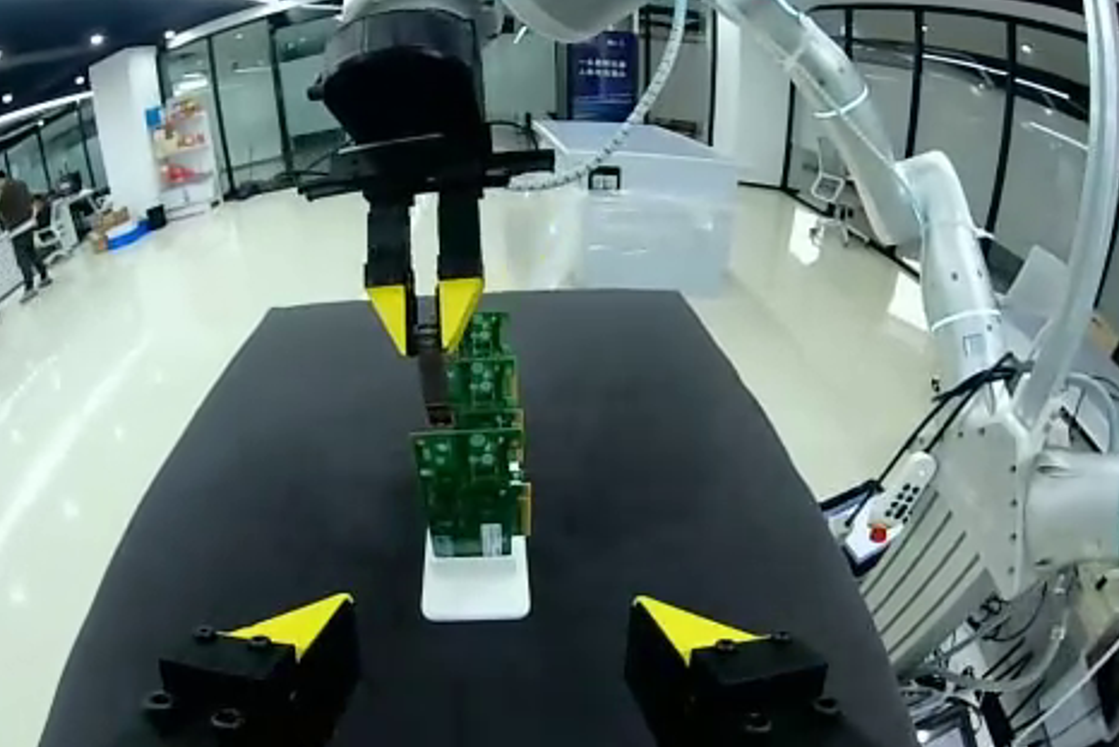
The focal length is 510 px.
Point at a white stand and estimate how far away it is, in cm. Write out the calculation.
Pixel: (462, 587)
Opposite edges: (423, 578), (527, 578)
Apparent size = 527 − 423 = 104 px
True size ≈ 7.9 cm
Distance = focal length × true size ÷ apparent size = 510 × 7.9 ÷ 104 = 38.7 cm
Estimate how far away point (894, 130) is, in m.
2.95
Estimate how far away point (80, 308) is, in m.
3.02
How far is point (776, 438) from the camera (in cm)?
49.9
